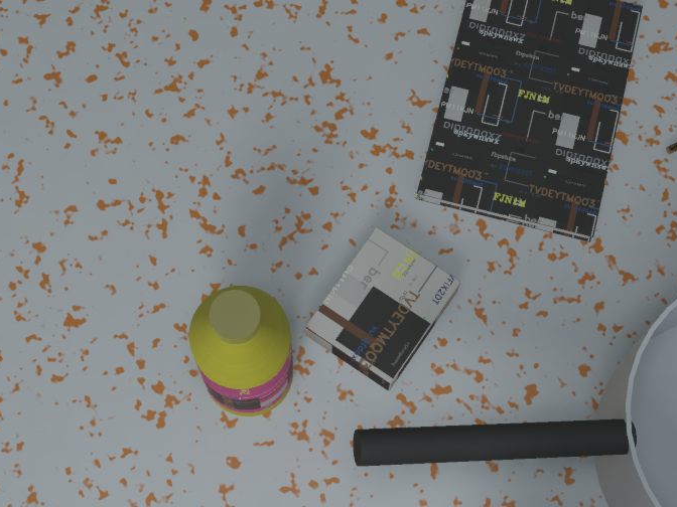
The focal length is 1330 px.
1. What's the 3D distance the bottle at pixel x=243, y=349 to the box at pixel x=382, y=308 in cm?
15.3
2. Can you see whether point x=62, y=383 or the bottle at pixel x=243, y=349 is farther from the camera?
point x=62, y=383
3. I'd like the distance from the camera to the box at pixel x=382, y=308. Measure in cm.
91.9
